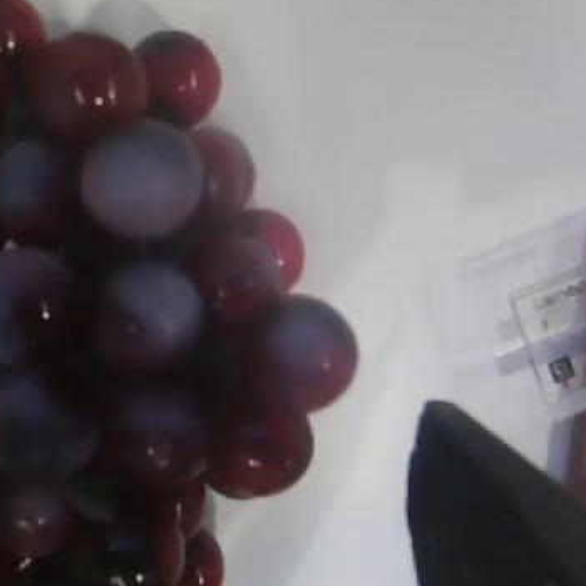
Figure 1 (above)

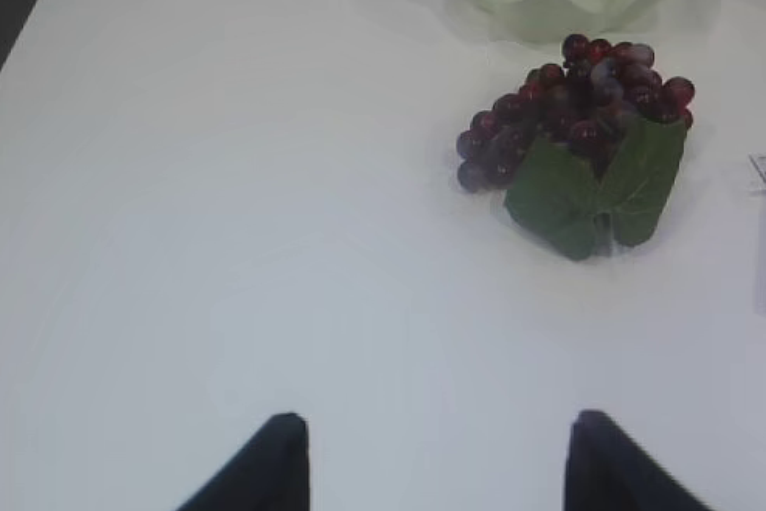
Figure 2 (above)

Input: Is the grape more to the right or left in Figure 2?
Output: right
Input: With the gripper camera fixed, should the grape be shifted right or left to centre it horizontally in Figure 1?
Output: right
